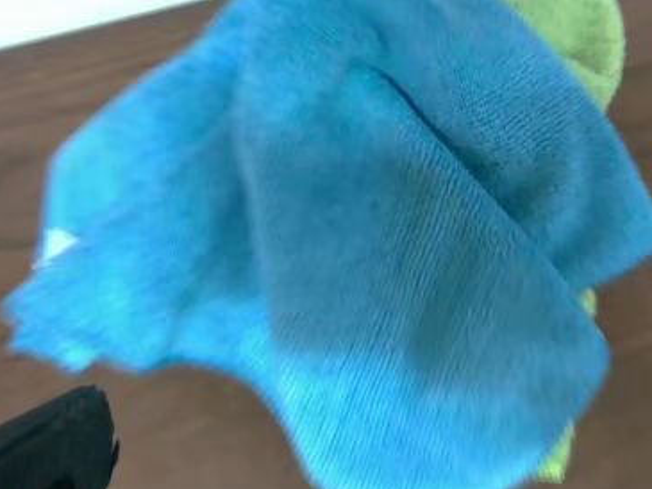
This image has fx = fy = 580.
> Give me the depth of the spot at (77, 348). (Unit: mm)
195 millimeters.
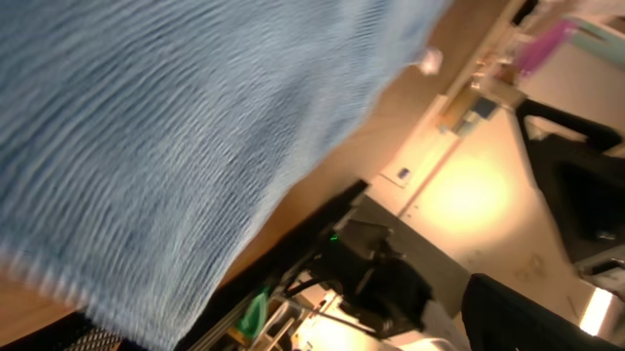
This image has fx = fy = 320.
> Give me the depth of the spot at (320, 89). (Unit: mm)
179 millimeters.
